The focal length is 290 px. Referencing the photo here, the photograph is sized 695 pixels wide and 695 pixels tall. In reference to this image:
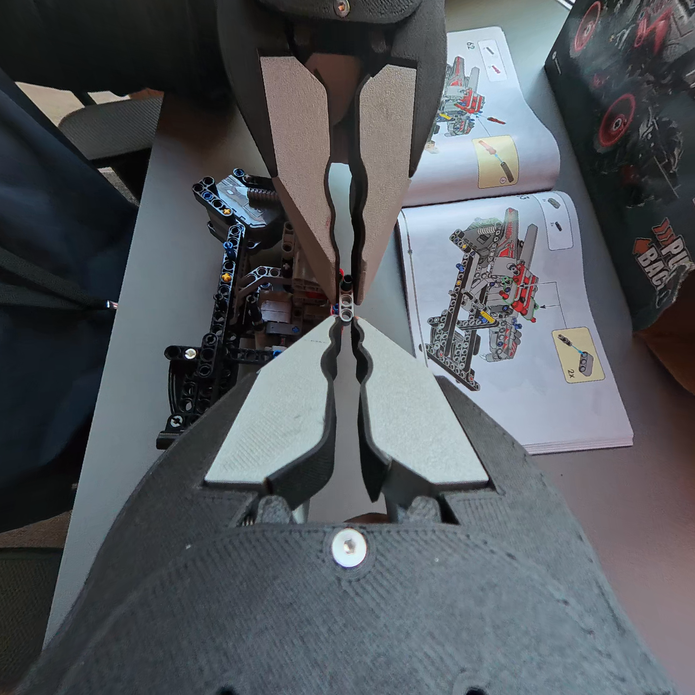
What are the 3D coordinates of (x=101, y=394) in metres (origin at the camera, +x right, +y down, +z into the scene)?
(-0.180, 0.035, 0.213)

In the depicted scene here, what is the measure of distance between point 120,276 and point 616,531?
43.1cm

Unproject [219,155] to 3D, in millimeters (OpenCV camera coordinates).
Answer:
(-116, -175, 265)

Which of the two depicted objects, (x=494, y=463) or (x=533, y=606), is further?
(x=494, y=463)

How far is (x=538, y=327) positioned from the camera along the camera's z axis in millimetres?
206

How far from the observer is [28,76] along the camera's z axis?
0.870ft

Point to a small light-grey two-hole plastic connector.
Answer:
(346, 307)

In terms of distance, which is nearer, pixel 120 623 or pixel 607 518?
pixel 120 623

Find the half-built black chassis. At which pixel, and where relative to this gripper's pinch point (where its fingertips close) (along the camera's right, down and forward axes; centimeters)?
(222, 300), offset (-6.6, -1.1, 0.1)

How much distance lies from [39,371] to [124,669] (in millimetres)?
275

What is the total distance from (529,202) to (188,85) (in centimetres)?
31.6

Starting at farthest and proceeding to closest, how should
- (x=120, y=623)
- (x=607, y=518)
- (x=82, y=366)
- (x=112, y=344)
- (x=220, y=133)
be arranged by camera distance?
(x=220, y=133) → (x=82, y=366) → (x=112, y=344) → (x=607, y=518) → (x=120, y=623)

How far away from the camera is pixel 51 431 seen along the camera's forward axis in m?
0.23

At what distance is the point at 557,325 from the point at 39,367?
382mm

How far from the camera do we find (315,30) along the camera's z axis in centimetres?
11.5

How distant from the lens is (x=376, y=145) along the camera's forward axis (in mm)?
129

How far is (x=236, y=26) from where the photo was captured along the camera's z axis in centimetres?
10.8

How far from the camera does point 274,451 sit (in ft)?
0.23

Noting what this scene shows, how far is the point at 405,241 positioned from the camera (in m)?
0.22
